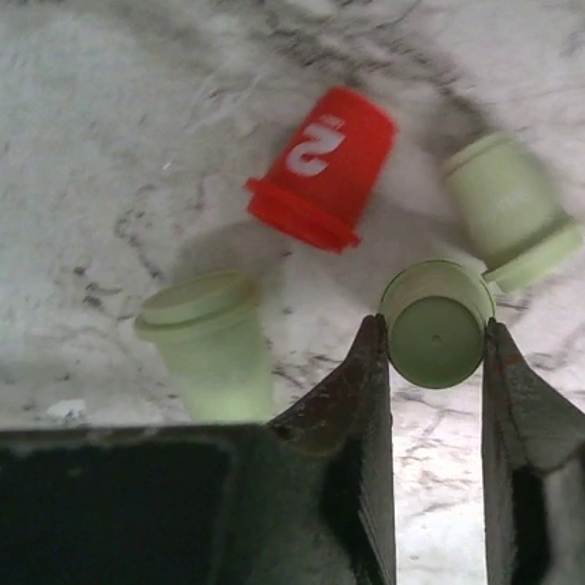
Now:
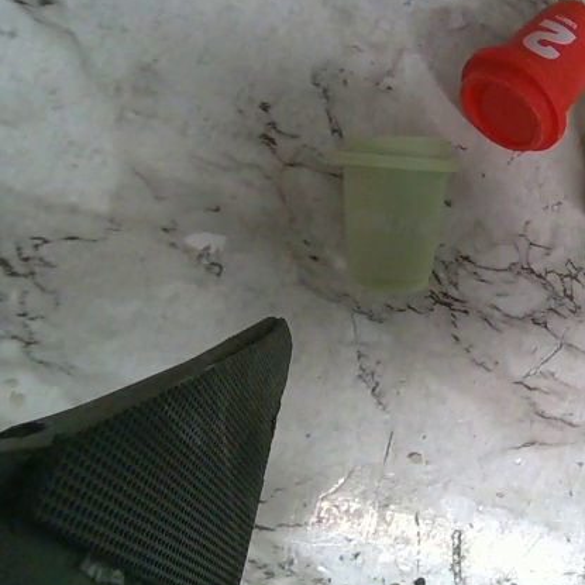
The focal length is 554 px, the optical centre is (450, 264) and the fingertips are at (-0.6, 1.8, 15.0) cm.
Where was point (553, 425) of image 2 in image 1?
[451, 486]
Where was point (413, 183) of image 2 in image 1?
[215, 335]
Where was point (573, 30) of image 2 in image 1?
[339, 129]
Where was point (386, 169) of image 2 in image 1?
[183, 341]
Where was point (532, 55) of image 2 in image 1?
[293, 180]
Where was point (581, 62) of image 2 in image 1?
[359, 159]
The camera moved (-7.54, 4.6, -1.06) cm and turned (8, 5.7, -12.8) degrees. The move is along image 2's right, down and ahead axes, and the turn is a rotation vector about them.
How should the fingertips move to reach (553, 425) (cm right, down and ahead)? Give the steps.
Match in image 1: (451, 486)
Lens distortion: small
With the camera's turn undone = (451, 486) rotated by (-8, -5.7, 12.8) degrees = (332, 572)
Disparity in x = 332 − 553 = -221 px
Pixels from centre = 332 − 450 = -118 px
Depth = (focal length × move right − pixels from centre × move ahead) / disparity = (554 × (-7.54) − (-118) × (-1.06)) / (-221) = (-4177.16 − 125.08) / (-221) = -4302.24 / (-221) = 19.5 cm
Right of the camera = (x − centre x) × depth / focal length = (553 − 450) × 19.5 / 554 = 3.6 cm
Down from the camera = (y − centre y) × depth / focal length = (425 − 264) × 19.5 / 554 = 5.7 cm
Offset = (right, down, depth) − fingertips = (3.6, 5.7, 19.5) − (-0.6, 1.8, 15.0) = (4.2, 3.9, 4.5) cm
Is that point where the fingertips would close? no
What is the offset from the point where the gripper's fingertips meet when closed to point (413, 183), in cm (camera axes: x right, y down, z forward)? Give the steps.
Match in image 1: (215, 335)
Lens distortion: small
With the camera's turn undone = (215, 335) rotated by (-8, -5.7, 12.8) degrees = (121, 356)
Disparity in x = 121 − 413 = -292 px
Pixels from centre = 121 − 450 = -329 px
Depth = (focal length × move right − pixels from centre × move ahead) / disparity = (554 × (-7.54) − (-329) × (-1.06)) / (-292) = (-4177.16 − 348.74) / (-292) = -4525.9 / (-292) = 15.5 cm
Right of the camera = (x − centre x) × depth / focal length = (413 − 450) × 15.5 / 554 = -1.0 cm
Down from the camera = (y − centre y) × depth / focal length = (183 − 264) × 15.5 / 554 = -2.3 cm
Offset = (right, down, depth) − fingertips = (-1.0, -2.3, 15.5) − (-0.6, 1.8, 15.0) = (-0.4, -4.1, 0.5) cm
Is that point where the fingertips would close? no
